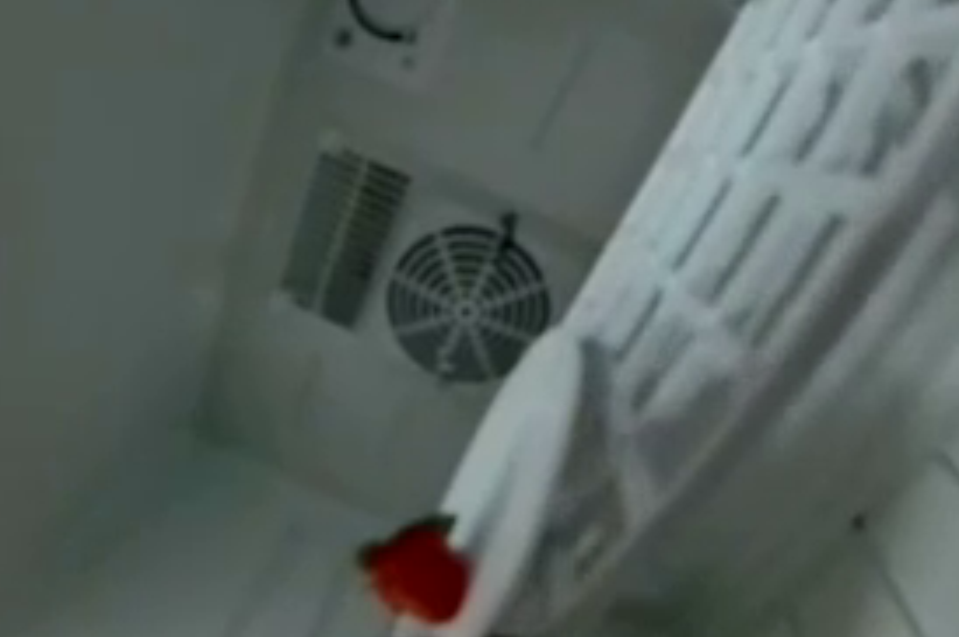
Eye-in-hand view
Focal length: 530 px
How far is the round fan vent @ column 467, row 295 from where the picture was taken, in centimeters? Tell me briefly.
The range from the camera to the round fan vent @ column 467, row 295 is 24.9 cm.

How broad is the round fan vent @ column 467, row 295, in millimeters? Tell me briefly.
The round fan vent @ column 467, row 295 measures 79 mm across.

